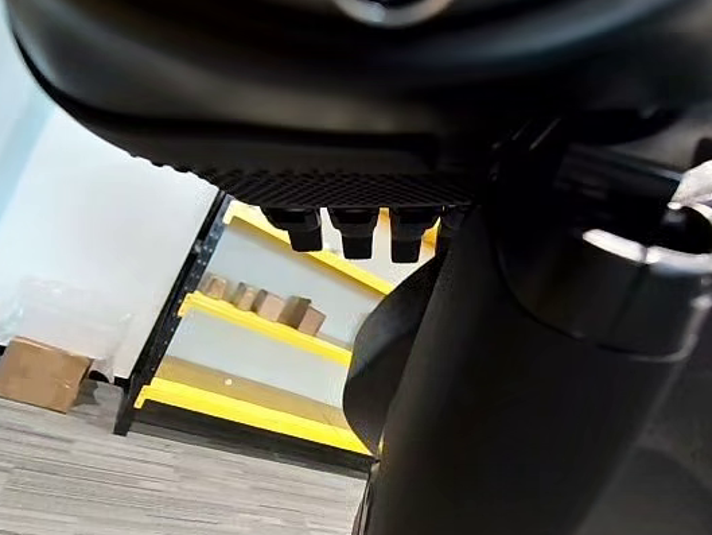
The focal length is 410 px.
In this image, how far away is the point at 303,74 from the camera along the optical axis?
0.180 feet

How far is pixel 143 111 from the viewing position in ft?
0.210

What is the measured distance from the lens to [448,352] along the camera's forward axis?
0.080 m

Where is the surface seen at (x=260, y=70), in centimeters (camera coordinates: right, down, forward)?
(-1.3, -2.6, 5.6)

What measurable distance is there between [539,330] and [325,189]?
0.049 meters

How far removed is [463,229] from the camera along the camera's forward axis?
0.256 ft

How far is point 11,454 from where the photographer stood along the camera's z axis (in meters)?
1.082

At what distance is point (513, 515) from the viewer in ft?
0.261

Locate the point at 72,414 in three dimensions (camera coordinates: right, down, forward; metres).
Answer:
(-0.921, 0.479, 1.363)

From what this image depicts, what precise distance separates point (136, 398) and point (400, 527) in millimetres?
1563

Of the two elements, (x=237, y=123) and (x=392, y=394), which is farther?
(x=392, y=394)

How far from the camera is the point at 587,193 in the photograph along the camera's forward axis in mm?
62

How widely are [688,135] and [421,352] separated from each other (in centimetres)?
6.1

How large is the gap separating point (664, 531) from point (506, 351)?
0.452 feet

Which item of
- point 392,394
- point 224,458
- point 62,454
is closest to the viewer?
point 392,394

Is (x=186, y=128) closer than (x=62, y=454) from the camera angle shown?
Yes

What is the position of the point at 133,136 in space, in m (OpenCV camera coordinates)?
(-0.035, -0.021, 0.068)

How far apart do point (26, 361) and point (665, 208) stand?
66.35 inches

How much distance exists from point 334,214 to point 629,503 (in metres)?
0.146

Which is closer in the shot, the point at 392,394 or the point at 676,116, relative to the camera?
the point at 676,116

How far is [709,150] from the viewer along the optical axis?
6.2cm

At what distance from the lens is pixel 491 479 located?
7.9 centimetres

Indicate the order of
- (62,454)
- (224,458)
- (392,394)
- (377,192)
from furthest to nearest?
(224,458) → (62,454) → (392,394) → (377,192)
